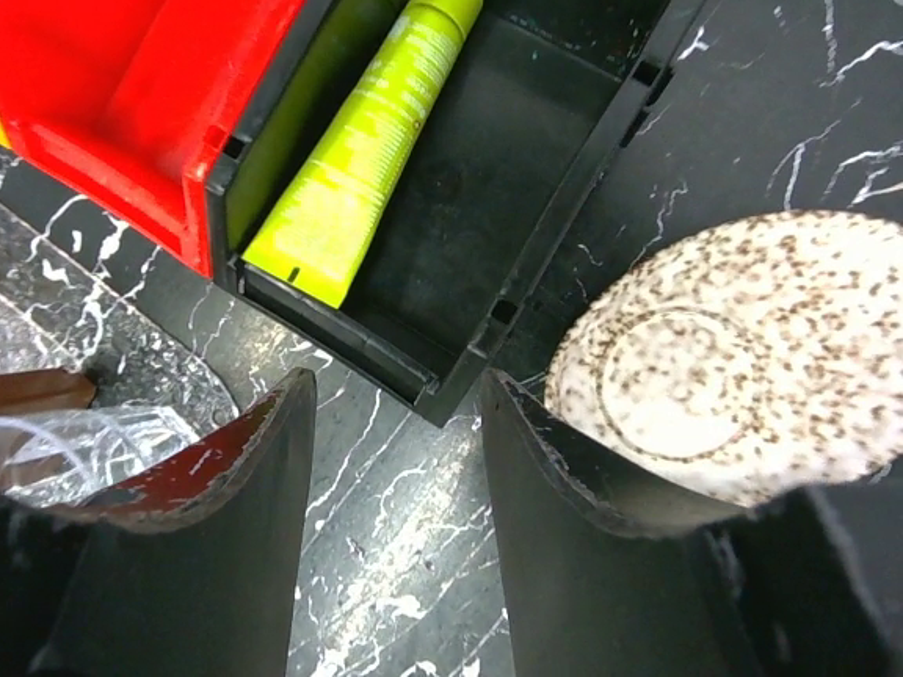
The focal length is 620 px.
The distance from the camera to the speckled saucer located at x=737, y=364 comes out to twenty-six centimetres.
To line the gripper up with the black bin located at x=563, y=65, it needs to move seven centimetres to the right.
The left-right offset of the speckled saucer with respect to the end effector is fourteen centimetres to the right.
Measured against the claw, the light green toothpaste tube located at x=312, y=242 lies left.
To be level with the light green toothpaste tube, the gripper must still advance ten centimetres.
